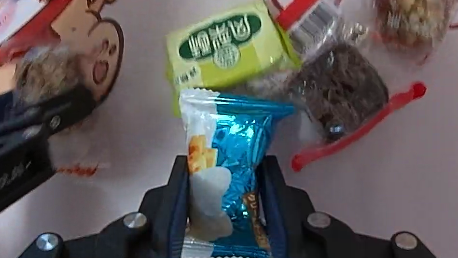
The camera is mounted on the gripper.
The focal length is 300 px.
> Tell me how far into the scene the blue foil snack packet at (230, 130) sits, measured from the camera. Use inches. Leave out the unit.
4.3
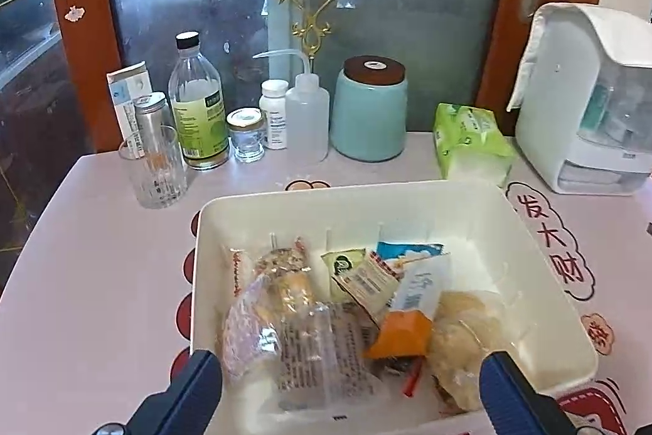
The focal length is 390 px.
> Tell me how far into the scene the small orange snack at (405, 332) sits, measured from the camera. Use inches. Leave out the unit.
12.0
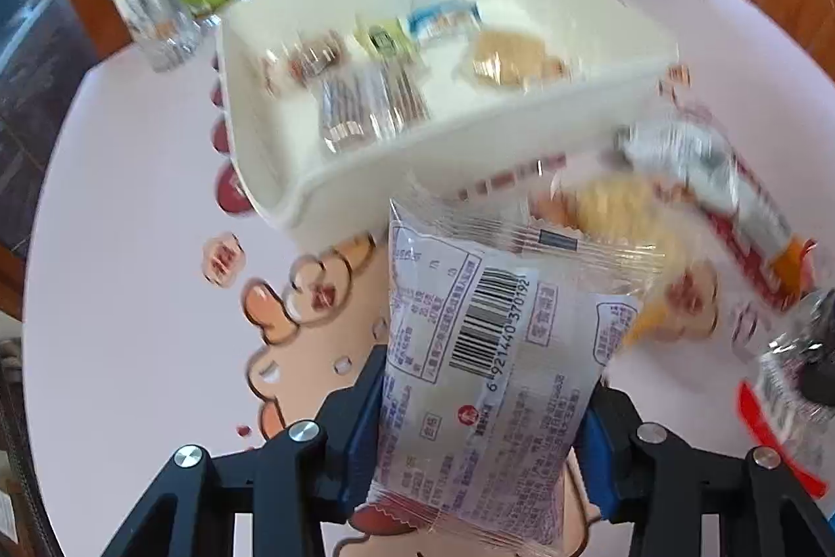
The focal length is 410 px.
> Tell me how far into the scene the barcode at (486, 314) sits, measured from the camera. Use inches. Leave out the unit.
3.7
